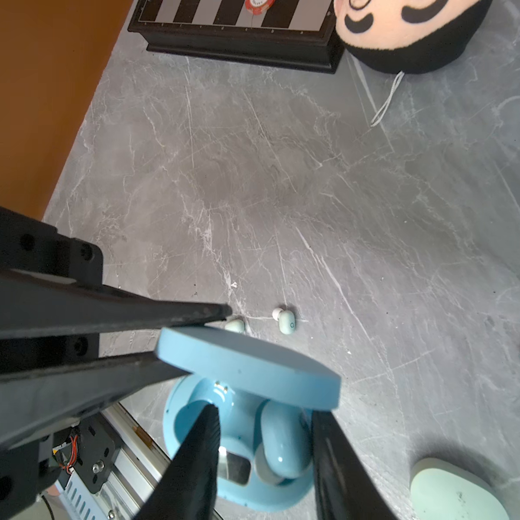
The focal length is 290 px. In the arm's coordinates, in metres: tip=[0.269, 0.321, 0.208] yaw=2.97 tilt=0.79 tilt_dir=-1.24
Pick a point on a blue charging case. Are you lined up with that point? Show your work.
Blue charging case: pixel (266, 385)
Spot straight below the gripper: (265, 414)
Error right in the image ≈ 0.012 m
Error up in the image ≈ 0.014 m
Image right, in the arm's axes = (cos(yaw), sin(yaw)) = (cos(2.97), sin(2.97)) = (-0.985, 0.171)
Image up, in the arm's axes = (-sin(yaw), cos(yaw)) = (-0.171, -0.985)
Move = error right × image right + error up × image up = 0.012 × (-0.985, 0.171) + 0.014 × (-0.171, -0.985) = (-0.014, -0.012) m
Goal = tip + move = (0.269, 0.321) + (-0.014, -0.012) = (0.255, 0.309) m
Distance to move = √((-0.014)² + (-0.012)²) = 0.018 m
Lined up (within 0.02 m)? 0.018 < 0.02, so yes
